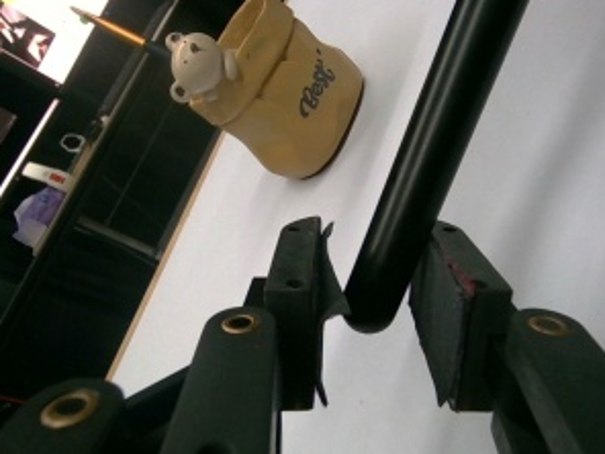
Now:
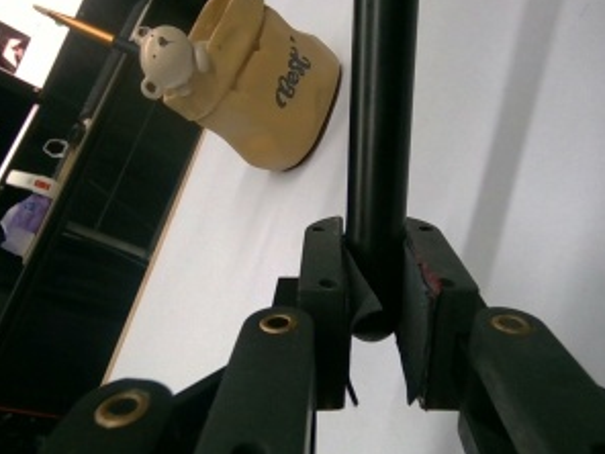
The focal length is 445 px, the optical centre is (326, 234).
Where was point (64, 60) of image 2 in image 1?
[86, 57]
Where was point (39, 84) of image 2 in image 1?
[61, 80]
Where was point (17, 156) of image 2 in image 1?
[34, 148]
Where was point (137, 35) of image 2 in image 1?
[170, 41]
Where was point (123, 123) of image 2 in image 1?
[140, 122]
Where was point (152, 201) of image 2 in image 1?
[163, 200]
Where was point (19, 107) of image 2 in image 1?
[39, 101]
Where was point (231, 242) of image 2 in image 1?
[245, 246]
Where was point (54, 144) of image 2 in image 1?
[71, 138]
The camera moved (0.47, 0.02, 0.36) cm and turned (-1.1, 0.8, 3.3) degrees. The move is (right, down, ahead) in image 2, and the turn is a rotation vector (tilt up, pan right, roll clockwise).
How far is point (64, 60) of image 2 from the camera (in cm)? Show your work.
Match in image 1: (86, 57)
Lens distortion: small
Without the rotation = (86, 57) rotated by (1.1, -0.8, -3.3) degrees = (66, 60)
Shift in x = 66 - 64 = 2 px, too small to triangulate
Depth by eye: about 144.8 cm
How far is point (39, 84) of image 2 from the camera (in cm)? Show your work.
Match in image 1: (61, 80)
Lens distortion: small
Without the rotation = (61, 80) rotated by (1.1, -0.8, -3.3) degrees = (42, 85)
Shift in x = 42 - 39 = 3 px, too small to triangulate
Depth by eye: about 140.0 cm
